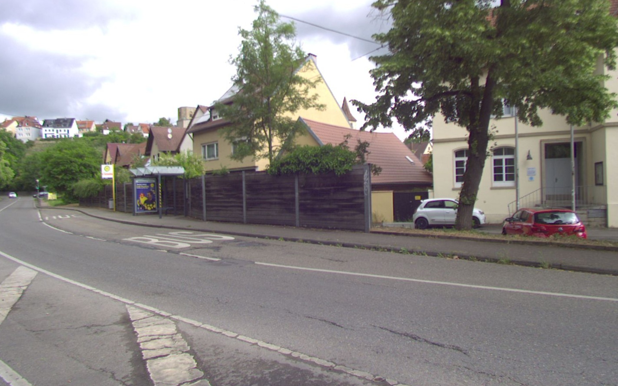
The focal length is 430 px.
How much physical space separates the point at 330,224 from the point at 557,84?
8129 mm

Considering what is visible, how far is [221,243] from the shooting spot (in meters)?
13.1

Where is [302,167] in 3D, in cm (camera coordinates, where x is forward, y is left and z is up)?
(1484, 24, 86)

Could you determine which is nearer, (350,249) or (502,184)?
(350,249)

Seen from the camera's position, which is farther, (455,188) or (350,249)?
(455,188)

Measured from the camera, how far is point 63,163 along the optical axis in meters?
46.1

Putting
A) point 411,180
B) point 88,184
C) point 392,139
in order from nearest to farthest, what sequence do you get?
point 411,180
point 392,139
point 88,184

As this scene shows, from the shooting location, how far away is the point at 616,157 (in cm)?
2007

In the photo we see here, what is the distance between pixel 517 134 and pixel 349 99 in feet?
34.2

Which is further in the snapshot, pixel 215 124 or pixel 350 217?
pixel 215 124

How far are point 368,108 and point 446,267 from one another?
808cm

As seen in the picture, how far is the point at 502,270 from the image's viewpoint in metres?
8.05

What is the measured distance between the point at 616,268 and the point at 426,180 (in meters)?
28.0

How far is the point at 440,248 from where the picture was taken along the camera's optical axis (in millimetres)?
10098

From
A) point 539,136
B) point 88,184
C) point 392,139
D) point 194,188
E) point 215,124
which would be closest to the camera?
point 194,188

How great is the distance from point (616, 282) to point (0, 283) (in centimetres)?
1028

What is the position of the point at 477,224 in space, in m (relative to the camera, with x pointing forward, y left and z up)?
(13.26, -5.04, -0.91)

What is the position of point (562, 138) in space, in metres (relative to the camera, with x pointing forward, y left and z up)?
(22.97, -13.07, 2.74)

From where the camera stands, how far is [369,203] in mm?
13320

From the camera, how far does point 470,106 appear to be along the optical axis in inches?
581

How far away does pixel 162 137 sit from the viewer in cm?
5721

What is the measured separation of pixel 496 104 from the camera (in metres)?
14.6

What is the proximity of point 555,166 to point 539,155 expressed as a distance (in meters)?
1.34
